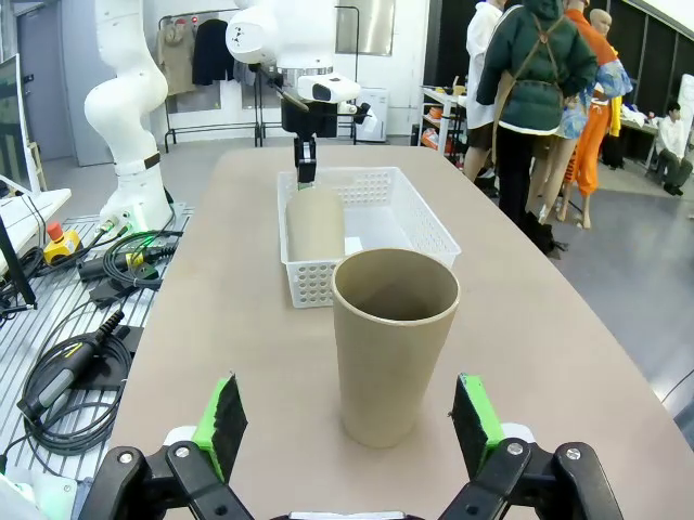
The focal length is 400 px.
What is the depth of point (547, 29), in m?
1.424
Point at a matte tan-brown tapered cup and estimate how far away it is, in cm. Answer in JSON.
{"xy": [396, 298], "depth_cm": 32.3}
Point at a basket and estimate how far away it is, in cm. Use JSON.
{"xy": [386, 211], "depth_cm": 70.5}
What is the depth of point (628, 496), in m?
0.256
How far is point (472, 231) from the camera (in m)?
0.658
